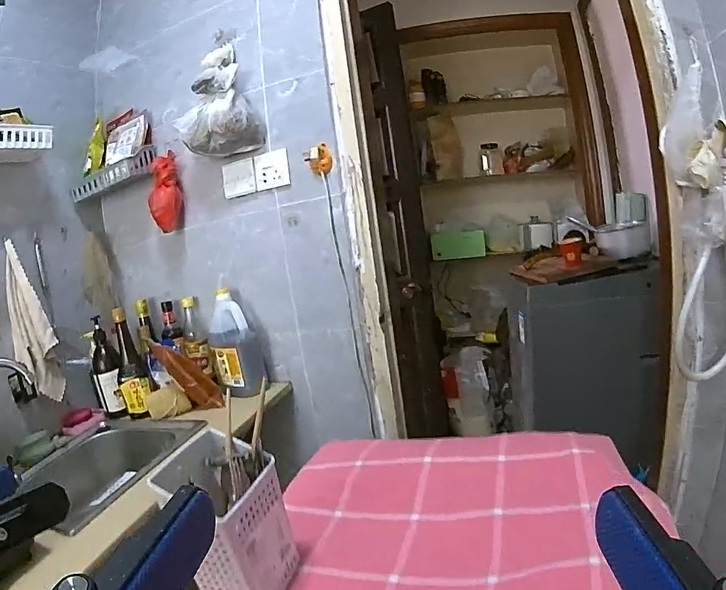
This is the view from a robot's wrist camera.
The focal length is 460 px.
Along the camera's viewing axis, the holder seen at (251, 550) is 36.1 centimetres out.
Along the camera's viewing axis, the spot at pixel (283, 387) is 105.1 centimetres out.
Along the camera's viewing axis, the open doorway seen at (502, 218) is 217.9 centimetres out.
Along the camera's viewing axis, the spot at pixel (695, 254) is 75.7 centimetres out.
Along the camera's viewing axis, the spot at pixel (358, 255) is 99.4 centimetres out.
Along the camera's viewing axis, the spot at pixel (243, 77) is 98.6 centimetres out.
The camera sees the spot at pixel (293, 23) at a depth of 93.2 centimetres.
